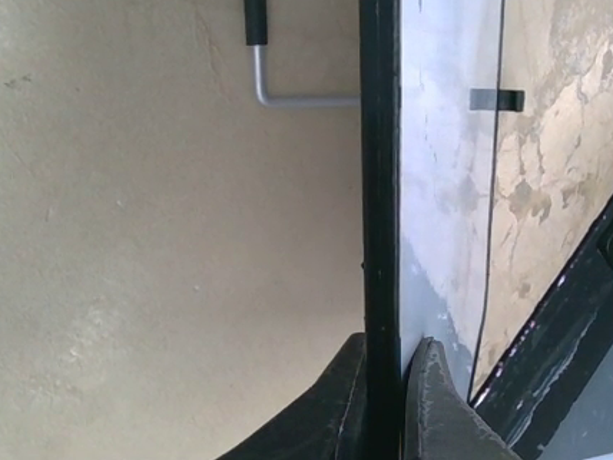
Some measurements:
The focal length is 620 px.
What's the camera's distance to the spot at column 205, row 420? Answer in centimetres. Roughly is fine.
35 centimetres

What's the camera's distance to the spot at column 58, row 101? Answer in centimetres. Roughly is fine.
28 centimetres

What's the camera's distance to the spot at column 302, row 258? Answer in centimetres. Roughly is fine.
35 centimetres

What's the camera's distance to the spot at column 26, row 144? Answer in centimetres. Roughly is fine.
28 centimetres

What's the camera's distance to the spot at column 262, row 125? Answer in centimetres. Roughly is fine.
32 centimetres

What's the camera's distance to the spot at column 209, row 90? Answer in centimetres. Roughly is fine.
31 centimetres

